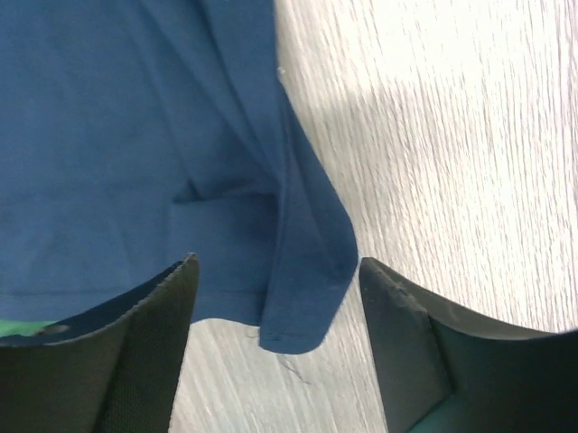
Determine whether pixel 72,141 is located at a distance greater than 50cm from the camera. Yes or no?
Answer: No
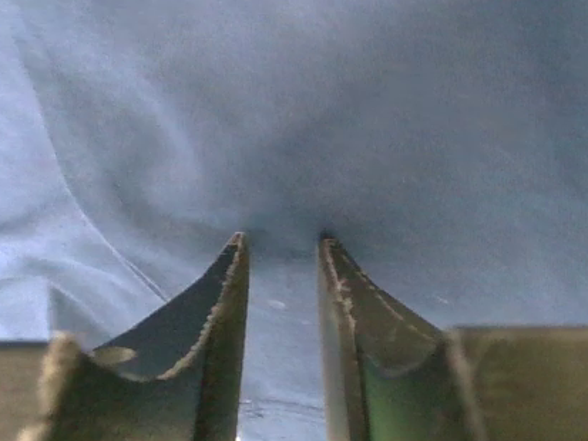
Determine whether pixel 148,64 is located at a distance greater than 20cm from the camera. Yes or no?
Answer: No
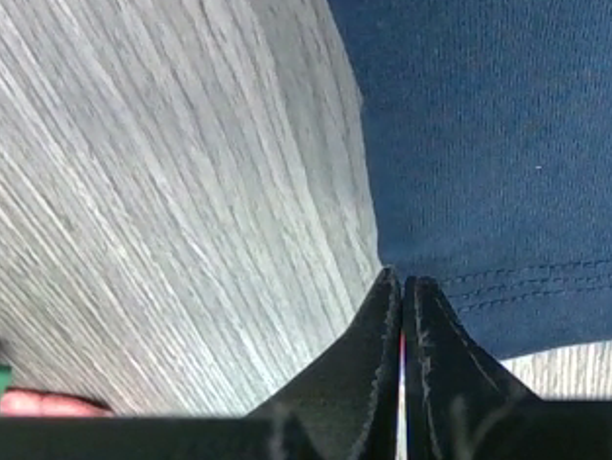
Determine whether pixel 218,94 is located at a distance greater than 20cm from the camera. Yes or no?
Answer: No
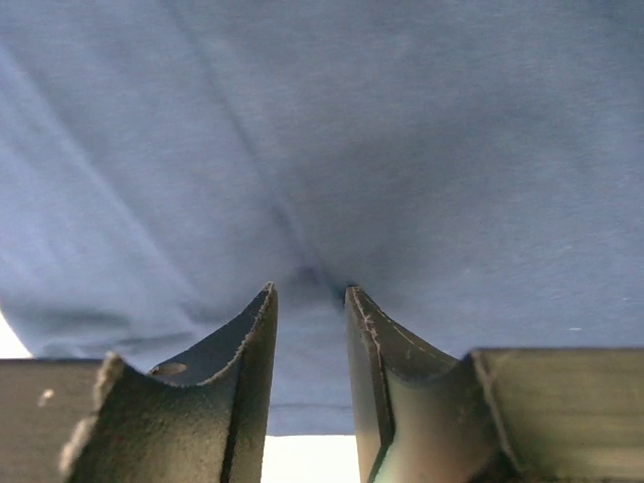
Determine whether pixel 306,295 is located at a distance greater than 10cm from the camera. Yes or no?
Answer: Yes
